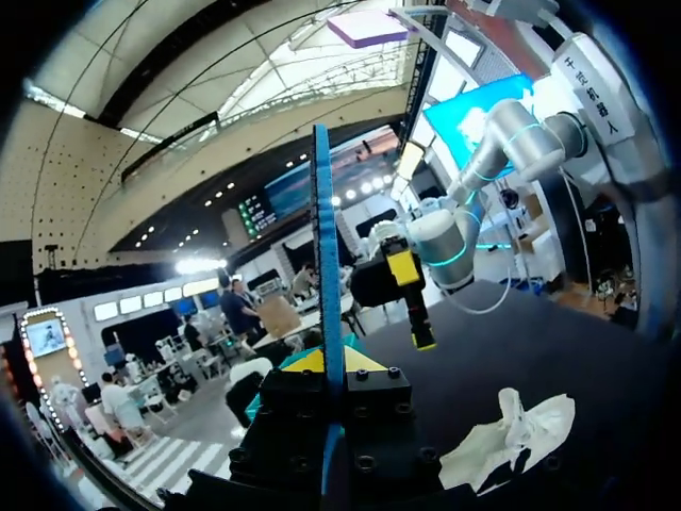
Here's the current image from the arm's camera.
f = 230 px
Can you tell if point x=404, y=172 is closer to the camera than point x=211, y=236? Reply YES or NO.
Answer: YES.
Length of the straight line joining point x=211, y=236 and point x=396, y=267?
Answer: Close to 25.7 feet.
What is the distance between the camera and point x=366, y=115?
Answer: Around 17.3 feet.
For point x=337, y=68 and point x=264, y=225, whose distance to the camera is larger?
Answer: The farther one is point x=264, y=225.
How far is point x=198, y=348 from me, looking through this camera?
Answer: It's 14.2 feet away.
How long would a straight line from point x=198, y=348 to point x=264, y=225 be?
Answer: Estimated: 13.6 feet.
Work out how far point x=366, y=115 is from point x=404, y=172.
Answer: Somewhere around 6.4 feet.
